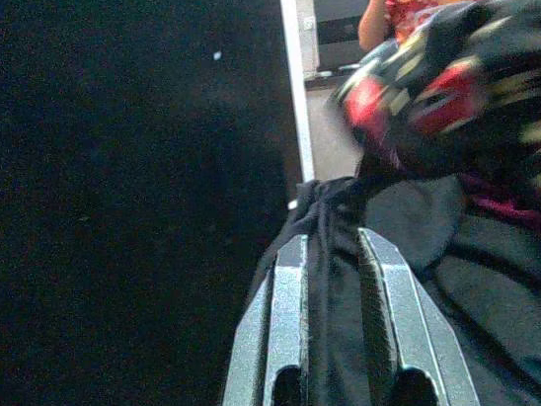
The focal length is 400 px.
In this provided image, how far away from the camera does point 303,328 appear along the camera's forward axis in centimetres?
7.8

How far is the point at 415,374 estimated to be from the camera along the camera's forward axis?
68 millimetres

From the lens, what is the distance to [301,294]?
0.284ft

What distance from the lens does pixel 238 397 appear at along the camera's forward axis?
68 millimetres

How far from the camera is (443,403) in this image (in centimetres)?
6.4

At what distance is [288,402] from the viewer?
0.071m

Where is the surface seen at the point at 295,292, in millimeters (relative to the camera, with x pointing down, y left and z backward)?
(19, -5, -86)

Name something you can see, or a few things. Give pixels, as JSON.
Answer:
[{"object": "printed garment", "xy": [458, 95]}]

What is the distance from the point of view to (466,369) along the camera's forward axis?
0.228 feet

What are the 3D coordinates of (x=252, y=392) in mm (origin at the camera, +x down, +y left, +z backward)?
(32, 3, -69)

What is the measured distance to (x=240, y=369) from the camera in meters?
0.071
